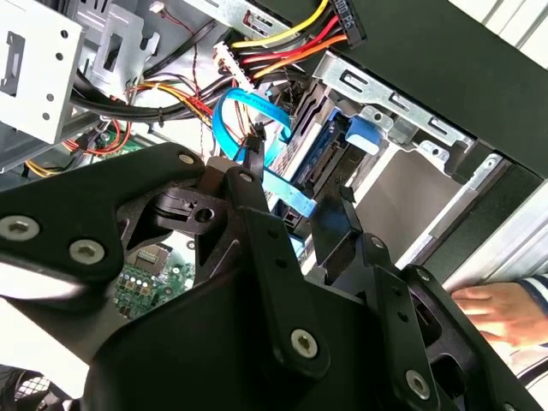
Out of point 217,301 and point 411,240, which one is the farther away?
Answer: Point 411,240 is more distant.
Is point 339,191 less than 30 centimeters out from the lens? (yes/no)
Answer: Yes.
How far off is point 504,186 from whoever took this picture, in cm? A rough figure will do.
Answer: The depth is 16 centimeters.
